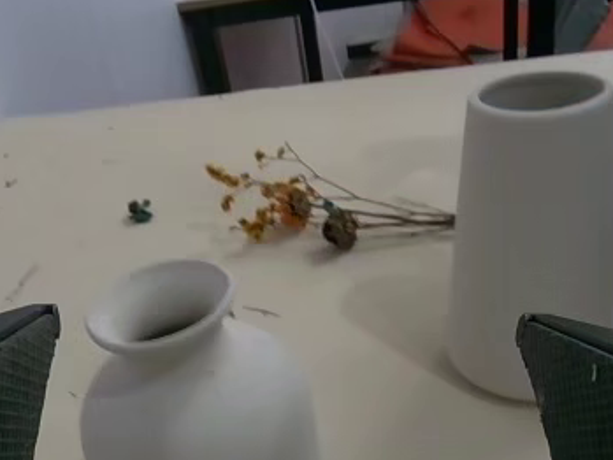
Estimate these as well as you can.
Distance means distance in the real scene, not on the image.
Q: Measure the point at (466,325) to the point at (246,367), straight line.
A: 16 cm
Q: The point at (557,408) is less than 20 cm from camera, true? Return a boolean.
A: true
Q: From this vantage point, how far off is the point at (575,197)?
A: 29 cm
